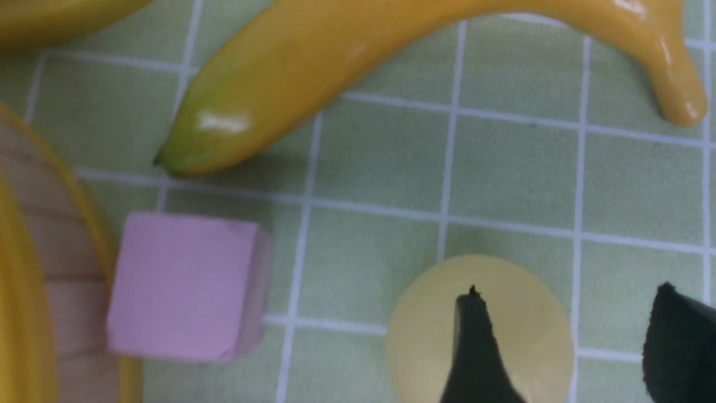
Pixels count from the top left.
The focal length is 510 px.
Query: distance camera the spot at 416,215
1: 0.025 m
2: 0.093 m
3: 0.048 m
4: 0.180 m
Result: 4
Query: Distance of the bun located at 522,317 from the lens?
1: 0.147 m
2: 0.223 m
Result: 1
Query: what's the gap in depth from the spot at 659,317 to the spot at 69,18
1: 0.020 m
2: 0.069 m
3: 0.037 m
Result: 2
